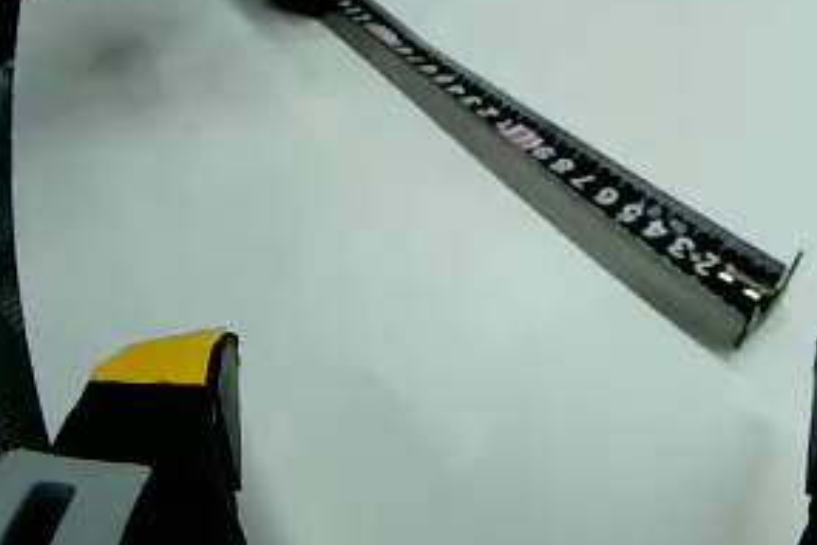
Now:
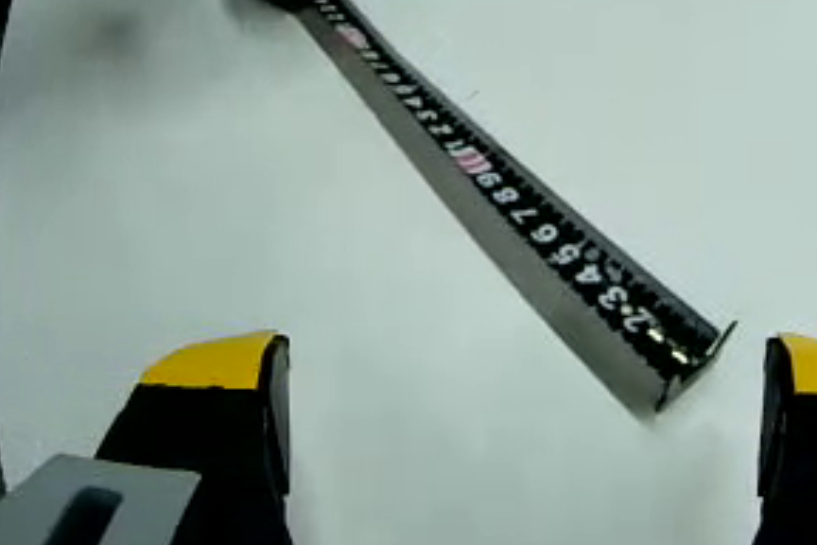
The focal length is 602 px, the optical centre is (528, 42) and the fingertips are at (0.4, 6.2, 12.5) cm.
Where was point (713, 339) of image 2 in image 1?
[781, 274]
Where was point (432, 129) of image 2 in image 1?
[480, 113]
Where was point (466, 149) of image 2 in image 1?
[516, 127]
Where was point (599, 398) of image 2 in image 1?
[663, 358]
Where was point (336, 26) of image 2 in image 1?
[364, 27]
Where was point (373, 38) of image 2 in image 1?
[403, 35]
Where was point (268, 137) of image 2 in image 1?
[296, 143]
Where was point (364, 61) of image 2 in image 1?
[399, 57]
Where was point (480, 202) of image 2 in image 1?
[540, 179]
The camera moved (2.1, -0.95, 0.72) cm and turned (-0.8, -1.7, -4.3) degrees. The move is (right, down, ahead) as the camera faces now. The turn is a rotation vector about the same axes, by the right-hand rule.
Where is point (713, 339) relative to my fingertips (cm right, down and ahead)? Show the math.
Same point in image 1: (781, 274)
Lens distortion: too large to triangulate
Depth ≈ 13.8 cm
Right of the camera ≈ 4.8 cm
Down from the camera ≈ 7.7 cm
Offset = (right, down, depth) - fingertips = (4.8, 7.7, 13.8) - (0.4, 6.2, 12.5) = (4.4, 1.5, 1.3) cm
Would closing now pinch that exact spot? maybe
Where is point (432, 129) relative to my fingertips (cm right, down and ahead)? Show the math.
Same point in image 1: (480, 113)
Lens distortion: small
Without the rotation = (480, 113) rotated by (0.8, 1.7, 4.3) degrees = (493, 101)
Parallax in x = 493 - 432 = 61 px
Pixels from centre = 493 - 528 = -35 px
Depth = (focal length × move right - pixels from centre × move ahead) / parallax = (602 × 2.1 - (-35) × 0.72) / 61 = (1264.2 - (-25.2)) / 61 = 1289.4 / 61 = 21.1 cm
Right of the camera = (x - centre x) × depth / focal length = (432 - 528) × 21.1 / 602 = -3.4 cm
Down from the camera = (y - centre y) × depth / focal length = (129 - 42) × 21.1 / 602 = 3.0 cm
Offset = (right, down, depth) - fingertips = (-3.4, 3.0, 21.1) - (0.4, 6.2, 12.5) = (-3.8, -3.2, 8.6) cm
Would closing now pinch that exact spot? no
